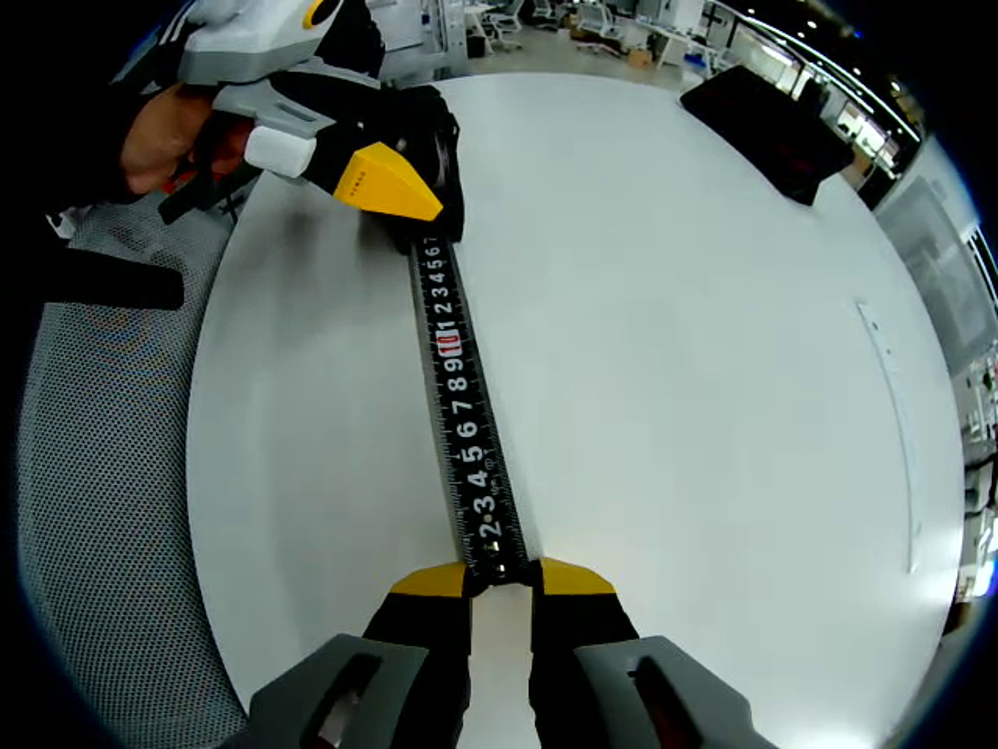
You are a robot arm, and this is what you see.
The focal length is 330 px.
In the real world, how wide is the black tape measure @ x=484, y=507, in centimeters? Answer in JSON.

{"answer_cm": 2.2}

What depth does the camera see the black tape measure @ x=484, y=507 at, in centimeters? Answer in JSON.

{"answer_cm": 11.4}

